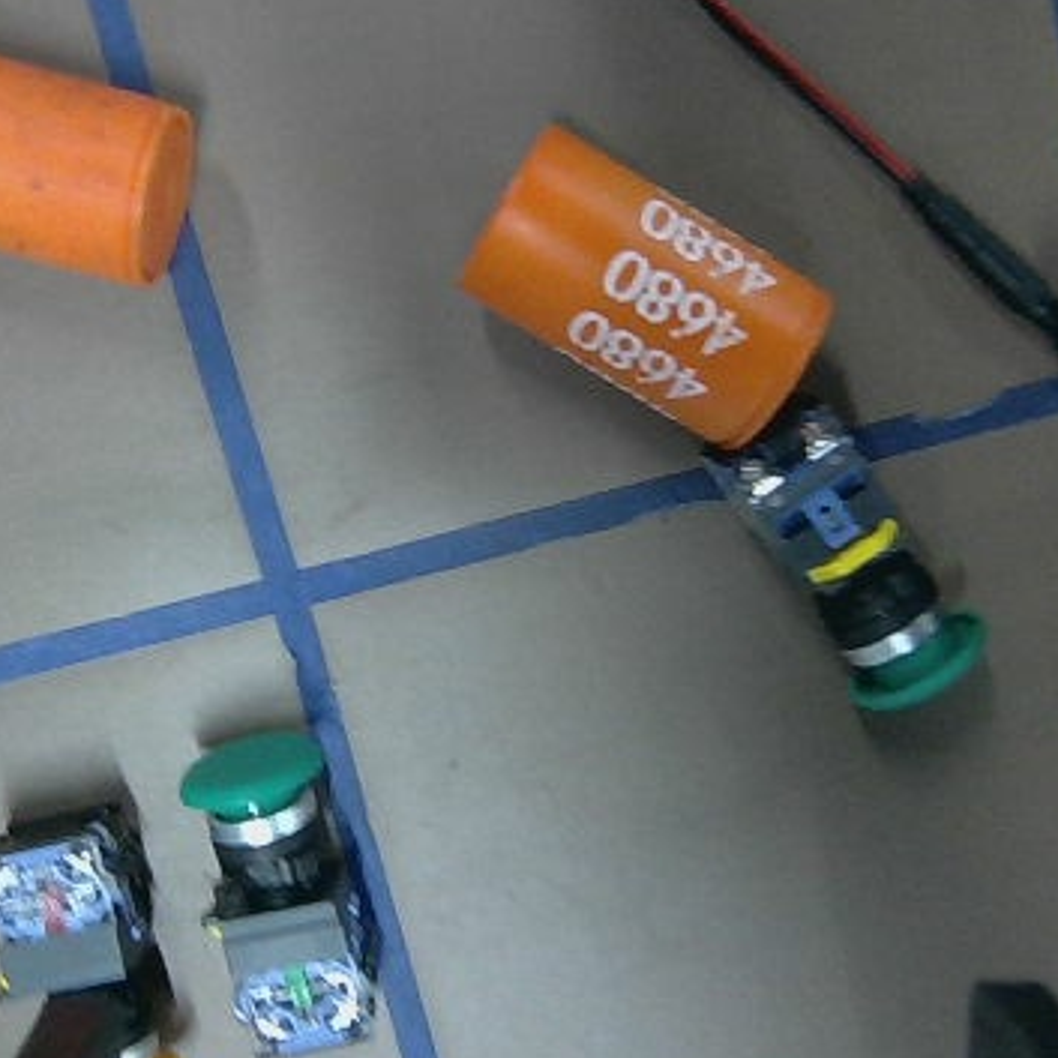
1. Compute the depth of the green button at column 253, row 774 in camera coordinates.
1. 35.9 cm 2. 20.7 cm
1. 35.9 cm
2. length the green button at column 253, row 774 please
1. 2.6 cm 2. 3.7 cm
2. 3.7 cm
